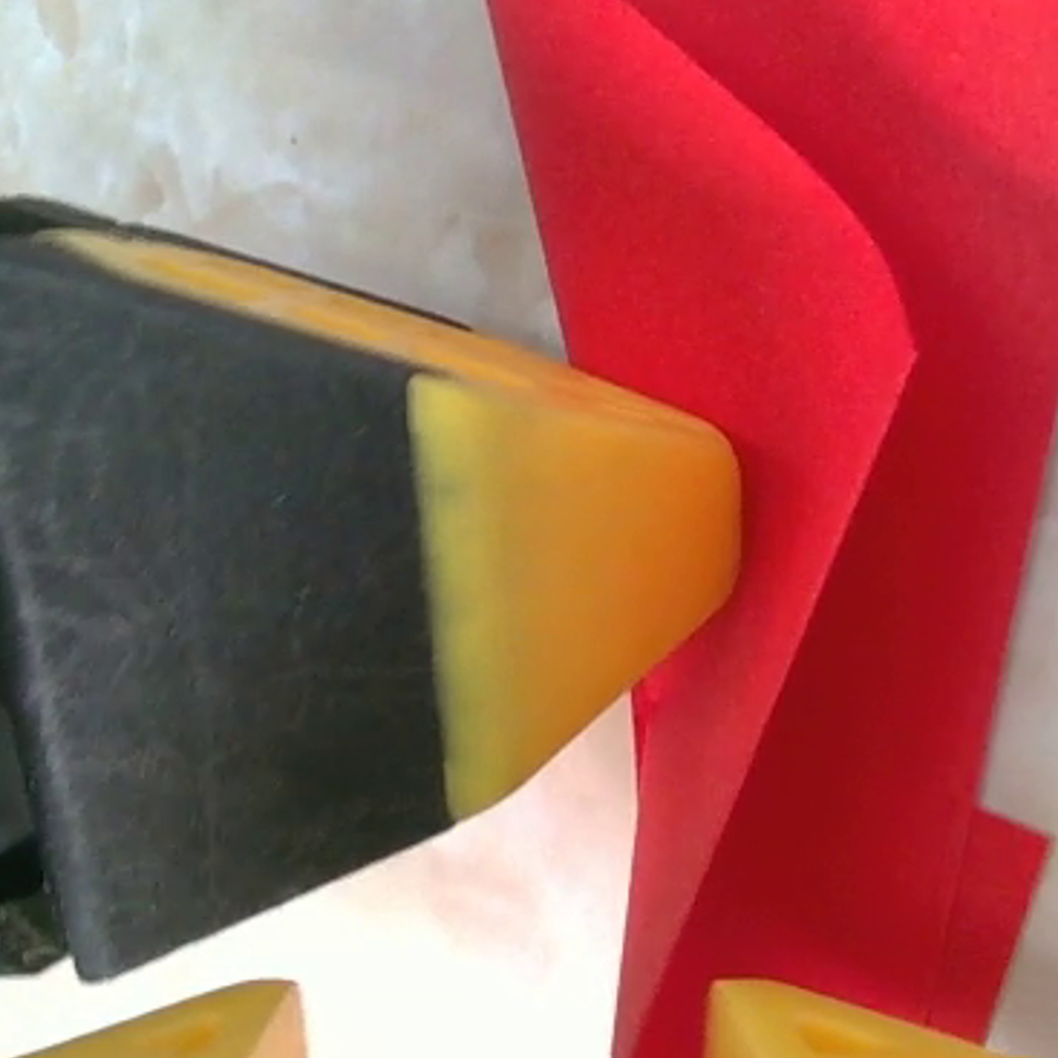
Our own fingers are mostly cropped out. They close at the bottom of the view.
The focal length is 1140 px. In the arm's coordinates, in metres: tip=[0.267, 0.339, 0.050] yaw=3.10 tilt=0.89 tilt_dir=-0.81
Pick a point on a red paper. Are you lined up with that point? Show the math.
Red paper: pixel (820, 125)
Where the gripper would land if lowered straight down: (746, 964)
Gap right in the image ≈ 0.015 m
Gap up in the image ≈ 0.090 m
Image right, in the arm's axes = (cos(yaw), sin(yaw)) = (cos(3.10), sin(3.10)) = (-0.999, 0.042)
Image up, in the arm's axes = (-sin(yaw), cos(yaw)) = (-0.042, -0.999)
Move = gap right · image right + gap up · image up = 0.015 · (-0.999, 0.042) + 0.090 · (-0.042, -0.999) = (-0.019, -0.089) m
New position = tip + move = (0.267, 0.339) + (-0.019, -0.089) = (0.248, 0.250) m
Length of the move = √((-0.019)² + (-0.089)²) = 0.091 m
Lined up (within 0.02 m)? 0.091 ≥ 0.02, so no
